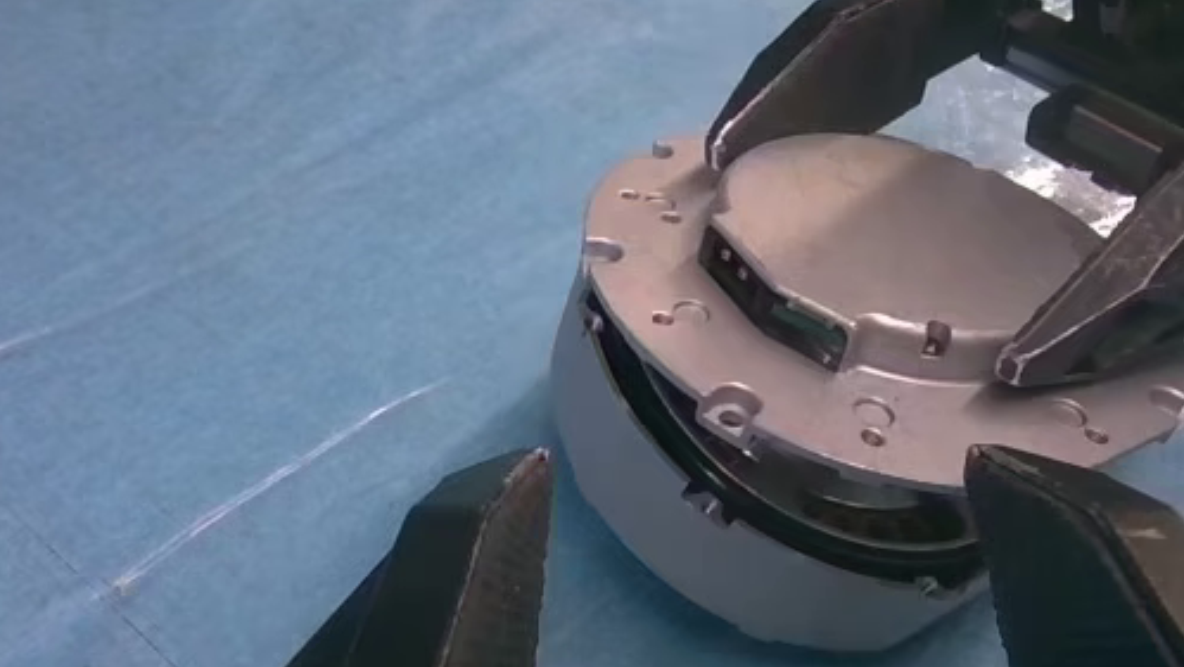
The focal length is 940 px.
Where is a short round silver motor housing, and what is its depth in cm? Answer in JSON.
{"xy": [791, 316], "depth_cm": 12.7}
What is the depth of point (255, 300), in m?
0.19
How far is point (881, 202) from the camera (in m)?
0.15
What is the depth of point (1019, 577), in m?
0.09
